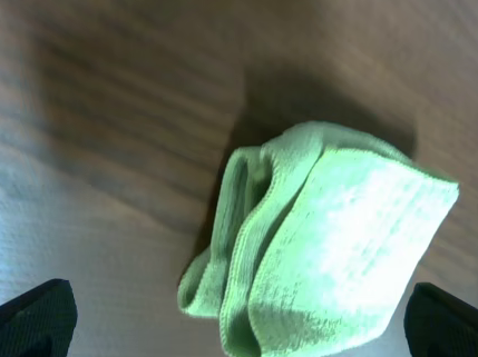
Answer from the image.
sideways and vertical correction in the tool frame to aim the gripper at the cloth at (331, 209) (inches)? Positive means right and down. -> (1.9, 1.0)
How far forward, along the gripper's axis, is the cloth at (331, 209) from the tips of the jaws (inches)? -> 3.3
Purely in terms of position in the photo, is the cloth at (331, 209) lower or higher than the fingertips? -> Higher
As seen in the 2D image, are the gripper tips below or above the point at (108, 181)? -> Below
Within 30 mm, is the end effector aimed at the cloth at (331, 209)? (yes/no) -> No
